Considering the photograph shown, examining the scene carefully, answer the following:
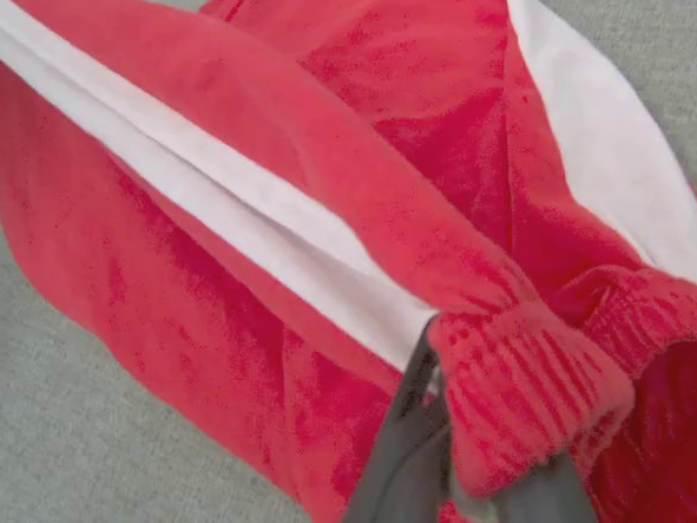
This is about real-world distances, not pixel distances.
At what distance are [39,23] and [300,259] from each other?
11.9cm

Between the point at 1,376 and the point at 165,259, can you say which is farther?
the point at 1,376

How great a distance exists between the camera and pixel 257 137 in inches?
5.52

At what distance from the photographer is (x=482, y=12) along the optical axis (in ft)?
0.688

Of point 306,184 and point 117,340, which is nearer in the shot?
point 306,184

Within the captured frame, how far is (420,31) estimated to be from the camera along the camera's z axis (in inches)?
8.59

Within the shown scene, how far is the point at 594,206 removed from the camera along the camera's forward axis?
0.152m

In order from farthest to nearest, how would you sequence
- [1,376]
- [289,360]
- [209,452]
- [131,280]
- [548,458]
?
[1,376]
[131,280]
[209,452]
[289,360]
[548,458]

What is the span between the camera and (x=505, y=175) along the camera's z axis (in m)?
0.171

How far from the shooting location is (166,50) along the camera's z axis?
0.555 feet

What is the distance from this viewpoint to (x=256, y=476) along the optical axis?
0.605 feet

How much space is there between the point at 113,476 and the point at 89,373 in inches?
1.61

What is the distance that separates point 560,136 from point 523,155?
0.013 meters

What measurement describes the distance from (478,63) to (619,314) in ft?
0.376

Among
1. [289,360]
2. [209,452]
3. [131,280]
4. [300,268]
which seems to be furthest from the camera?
[131,280]

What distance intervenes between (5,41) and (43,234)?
0.266 ft

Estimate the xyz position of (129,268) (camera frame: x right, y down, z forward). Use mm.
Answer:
(-76, 2, 225)

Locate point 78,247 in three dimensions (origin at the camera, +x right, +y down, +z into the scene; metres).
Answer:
(-0.099, -0.005, 0.241)

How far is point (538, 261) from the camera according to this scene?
0.501 feet

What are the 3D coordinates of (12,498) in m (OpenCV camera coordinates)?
(-0.119, 0.086, 0.236)

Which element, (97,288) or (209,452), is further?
(97,288)

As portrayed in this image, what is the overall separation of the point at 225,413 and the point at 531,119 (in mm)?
131

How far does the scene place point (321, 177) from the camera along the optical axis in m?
0.124
